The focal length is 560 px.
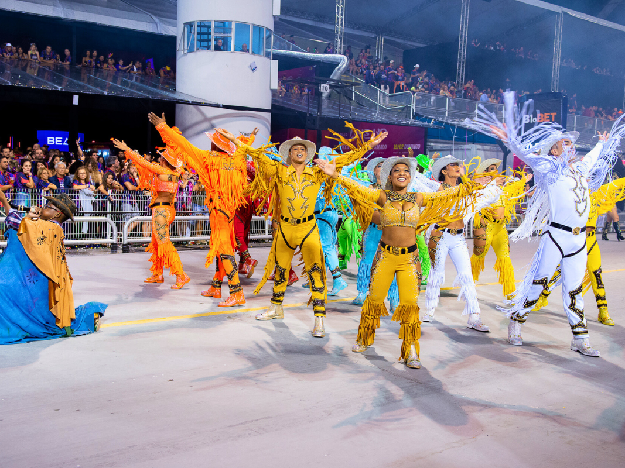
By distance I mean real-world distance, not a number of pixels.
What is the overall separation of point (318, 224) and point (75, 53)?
16.1 m

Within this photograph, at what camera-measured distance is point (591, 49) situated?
1314 inches

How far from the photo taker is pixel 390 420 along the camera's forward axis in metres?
3.78

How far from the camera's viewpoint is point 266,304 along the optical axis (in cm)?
724

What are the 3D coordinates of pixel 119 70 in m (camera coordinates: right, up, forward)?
(-6.09, 5.15, 17.38)

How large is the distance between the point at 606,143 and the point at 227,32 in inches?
493

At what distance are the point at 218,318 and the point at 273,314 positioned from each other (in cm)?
63

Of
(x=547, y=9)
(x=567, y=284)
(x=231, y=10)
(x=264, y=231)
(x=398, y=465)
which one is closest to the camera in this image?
(x=398, y=465)

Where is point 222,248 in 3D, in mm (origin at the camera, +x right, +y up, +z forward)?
(-1113, -184, 6847)

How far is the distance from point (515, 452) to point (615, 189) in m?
4.36

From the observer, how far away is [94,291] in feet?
24.3

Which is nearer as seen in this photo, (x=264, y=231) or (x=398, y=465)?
(x=398, y=465)

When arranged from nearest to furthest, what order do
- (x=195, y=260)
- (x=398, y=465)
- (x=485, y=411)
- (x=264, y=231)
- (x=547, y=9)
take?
(x=398, y=465) → (x=485, y=411) → (x=195, y=260) → (x=264, y=231) → (x=547, y=9)

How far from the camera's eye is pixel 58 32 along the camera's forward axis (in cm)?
2027

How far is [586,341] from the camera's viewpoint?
18.4 feet

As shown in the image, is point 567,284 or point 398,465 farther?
point 567,284

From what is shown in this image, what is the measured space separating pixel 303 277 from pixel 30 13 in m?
13.9

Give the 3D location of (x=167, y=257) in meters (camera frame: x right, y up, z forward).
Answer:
(-2.07, -0.33, 7.92)

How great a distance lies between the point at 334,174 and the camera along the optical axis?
503 centimetres

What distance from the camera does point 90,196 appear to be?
10.6 m

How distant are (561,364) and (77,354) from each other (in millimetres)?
4396

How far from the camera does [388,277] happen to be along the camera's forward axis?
195 inches

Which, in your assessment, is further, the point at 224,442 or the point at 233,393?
the point at 233,393
